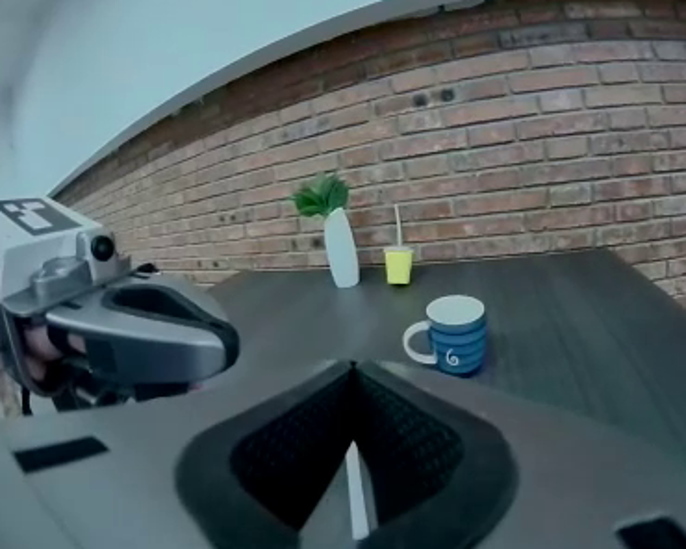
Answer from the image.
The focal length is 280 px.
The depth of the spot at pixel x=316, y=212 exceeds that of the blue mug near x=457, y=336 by 35.8 cm.
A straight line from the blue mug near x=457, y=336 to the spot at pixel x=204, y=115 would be 110.1 cm long.
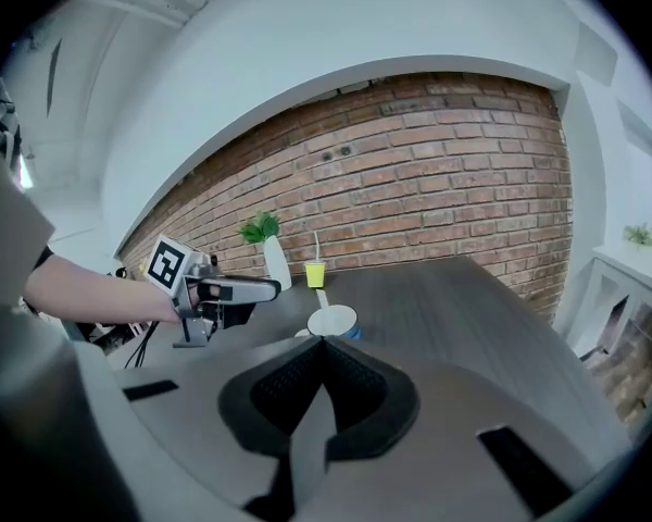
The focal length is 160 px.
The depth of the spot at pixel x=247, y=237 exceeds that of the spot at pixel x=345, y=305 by 12.5 cm.
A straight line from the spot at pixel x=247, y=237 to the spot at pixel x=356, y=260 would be 42.7 cm long.
